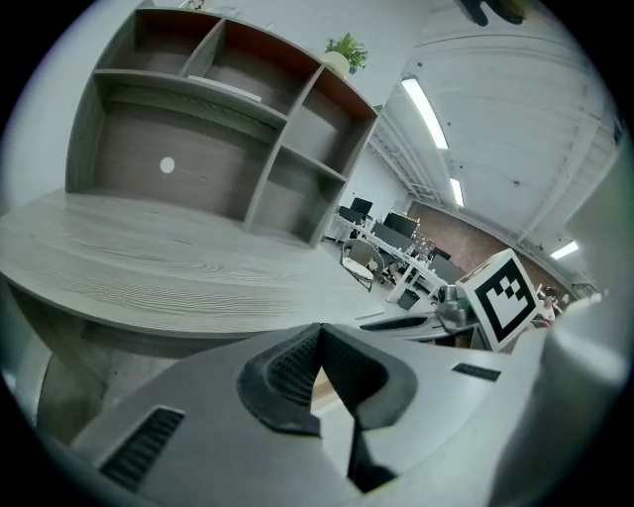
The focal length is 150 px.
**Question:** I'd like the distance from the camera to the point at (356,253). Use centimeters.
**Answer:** 175.7 cm

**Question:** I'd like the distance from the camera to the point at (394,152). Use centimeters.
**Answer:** 305.6 cm

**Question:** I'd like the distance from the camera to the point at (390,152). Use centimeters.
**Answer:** 313.4 cm

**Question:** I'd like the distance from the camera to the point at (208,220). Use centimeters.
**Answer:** 37.1 cm

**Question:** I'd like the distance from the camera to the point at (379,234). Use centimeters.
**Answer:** 254.3 cm

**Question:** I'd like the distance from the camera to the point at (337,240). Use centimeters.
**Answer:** 408.1 cm

